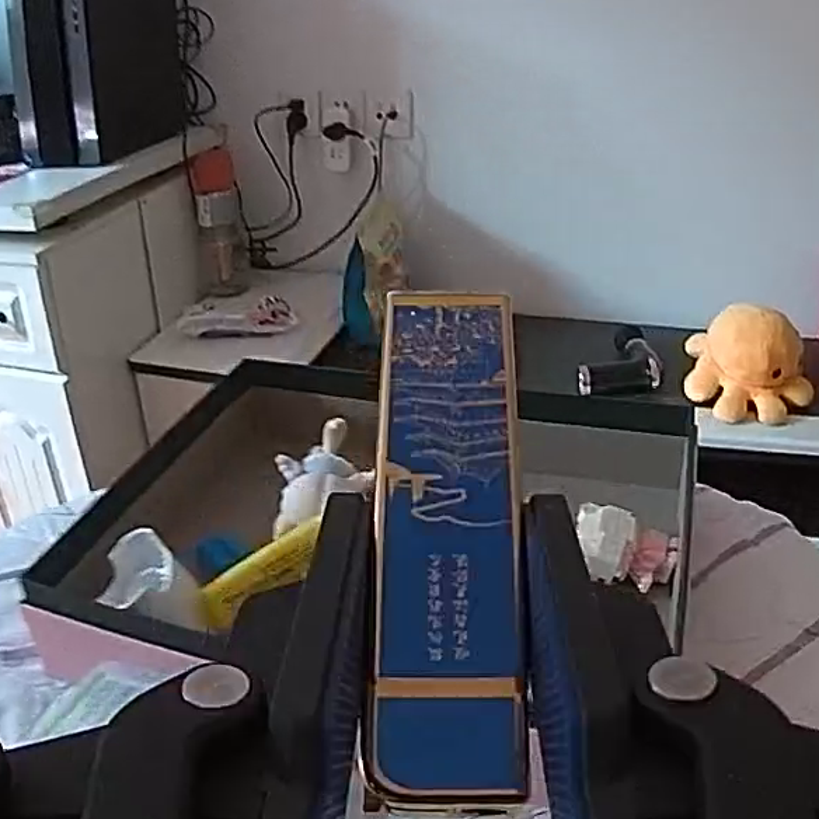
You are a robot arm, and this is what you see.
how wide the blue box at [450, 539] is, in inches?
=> 0.7 in
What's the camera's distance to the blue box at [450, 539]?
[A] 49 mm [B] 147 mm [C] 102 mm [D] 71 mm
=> [C] 102 mm
